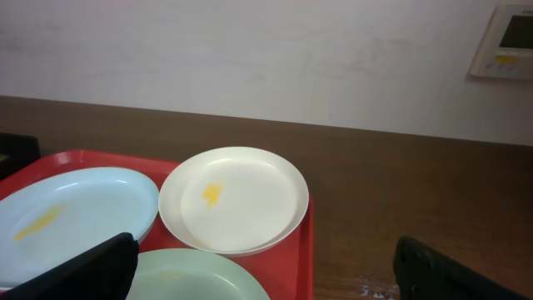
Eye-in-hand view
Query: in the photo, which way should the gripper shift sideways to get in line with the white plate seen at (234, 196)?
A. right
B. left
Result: B.
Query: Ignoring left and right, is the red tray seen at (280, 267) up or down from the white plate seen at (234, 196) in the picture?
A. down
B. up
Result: A.
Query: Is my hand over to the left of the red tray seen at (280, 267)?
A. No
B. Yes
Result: B.
